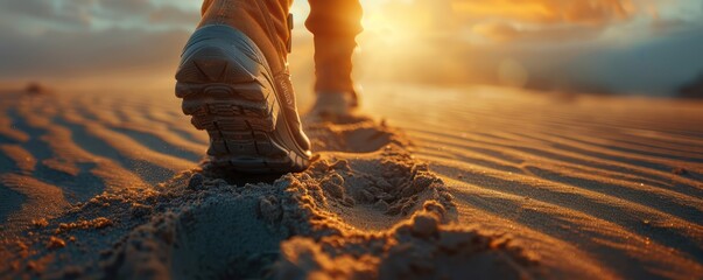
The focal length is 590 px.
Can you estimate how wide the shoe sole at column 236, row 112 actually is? About 9.6 cm
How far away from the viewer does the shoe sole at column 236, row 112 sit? About 69.5 cm
